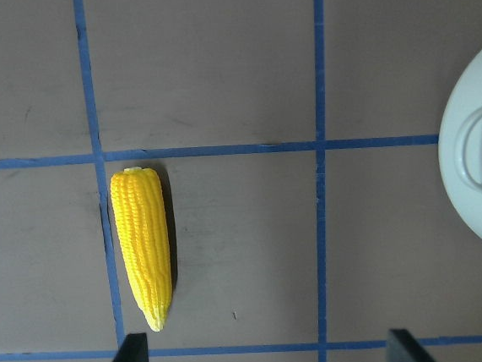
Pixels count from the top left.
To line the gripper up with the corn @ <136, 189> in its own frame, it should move 10.9 cm left and 4.3 cm up.
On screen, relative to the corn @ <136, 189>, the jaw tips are lower.
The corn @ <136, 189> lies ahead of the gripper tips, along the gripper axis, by 23.3 cm.
